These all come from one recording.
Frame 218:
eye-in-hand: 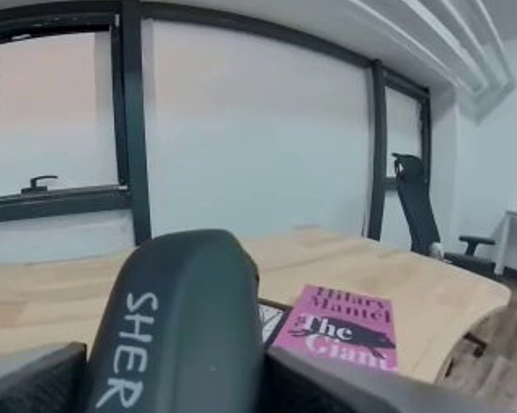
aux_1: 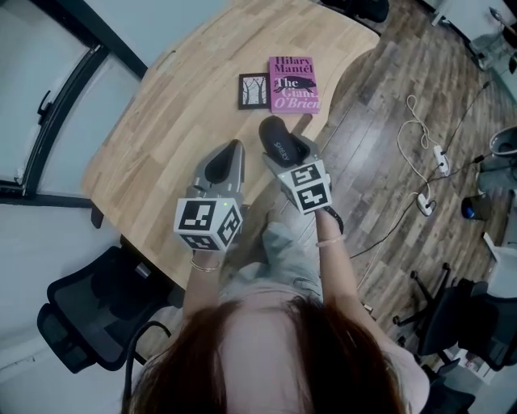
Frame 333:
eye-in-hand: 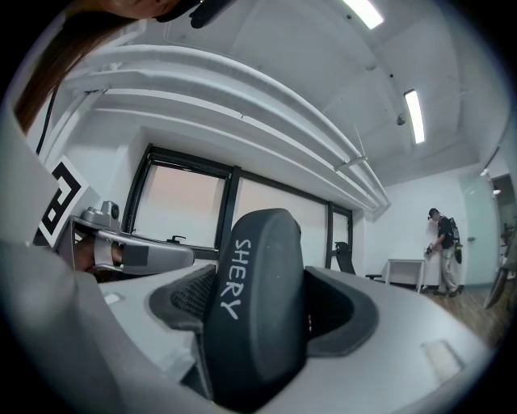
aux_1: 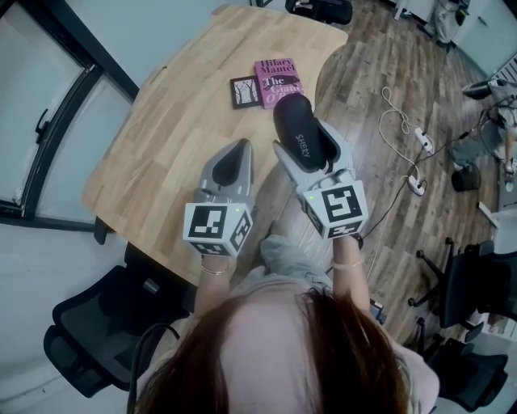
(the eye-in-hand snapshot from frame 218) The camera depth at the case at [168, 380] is 2.0 inches.
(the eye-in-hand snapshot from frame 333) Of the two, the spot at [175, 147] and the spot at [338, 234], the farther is the spot at [338, 234].
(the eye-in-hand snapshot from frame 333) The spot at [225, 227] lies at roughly 43.2 inches from the camera.
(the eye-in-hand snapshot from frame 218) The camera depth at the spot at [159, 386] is 1.9 inches.
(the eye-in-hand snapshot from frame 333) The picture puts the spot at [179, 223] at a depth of 39.8 inches.
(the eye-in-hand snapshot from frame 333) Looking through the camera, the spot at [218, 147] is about 38.6 inches away.
